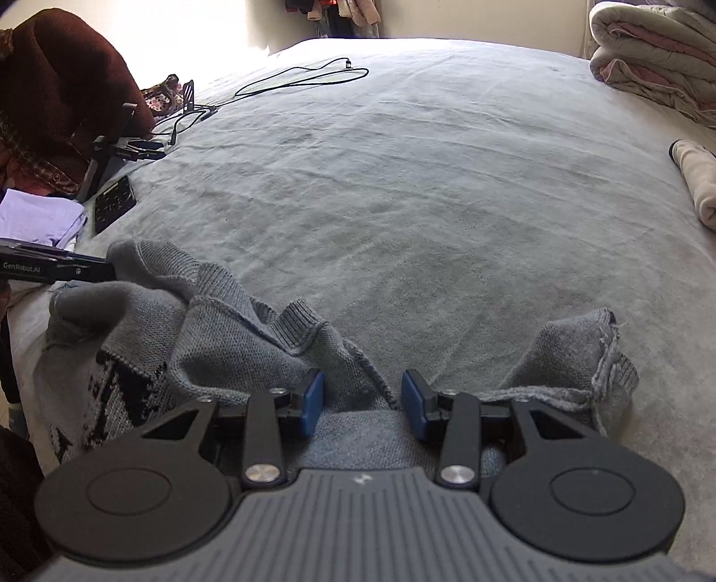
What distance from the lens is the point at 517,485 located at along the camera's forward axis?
4.9 centimetres

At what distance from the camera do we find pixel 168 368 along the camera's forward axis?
11.7 cm

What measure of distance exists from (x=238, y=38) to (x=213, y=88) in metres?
1.207

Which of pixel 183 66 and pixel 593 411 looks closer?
pixel 593 411

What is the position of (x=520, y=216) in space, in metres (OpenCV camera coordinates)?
(0.121, -0.060, 0.226)

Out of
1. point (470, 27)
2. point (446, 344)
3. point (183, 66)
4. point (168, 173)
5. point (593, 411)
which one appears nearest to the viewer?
point (593, 411)

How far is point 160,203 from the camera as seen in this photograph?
345 millimetres

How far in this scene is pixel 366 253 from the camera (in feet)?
0.721

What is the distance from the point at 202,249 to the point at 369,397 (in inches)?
8.03

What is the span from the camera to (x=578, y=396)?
0.096 meters

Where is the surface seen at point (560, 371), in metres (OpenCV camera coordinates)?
(0.076, 0.028, 0.107)

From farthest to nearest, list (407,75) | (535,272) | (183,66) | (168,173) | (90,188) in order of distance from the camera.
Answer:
1. (183,66)
2. (407,75)
3. (90,188)
4. (168,173)
5. (535,272)

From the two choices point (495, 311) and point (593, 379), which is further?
point (495, 311)

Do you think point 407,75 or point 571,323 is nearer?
point 571,323

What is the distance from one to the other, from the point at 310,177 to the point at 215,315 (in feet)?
0.721

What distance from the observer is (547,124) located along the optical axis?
1.165ft

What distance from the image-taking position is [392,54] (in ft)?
2.760

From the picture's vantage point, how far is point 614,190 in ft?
0.797

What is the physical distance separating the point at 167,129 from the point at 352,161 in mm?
665

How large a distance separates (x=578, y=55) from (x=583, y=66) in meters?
1.316

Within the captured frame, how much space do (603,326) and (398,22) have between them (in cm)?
277.7

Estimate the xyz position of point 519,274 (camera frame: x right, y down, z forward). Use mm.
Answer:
(99, -14, 190)

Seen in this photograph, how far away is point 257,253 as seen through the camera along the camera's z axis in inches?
9.48
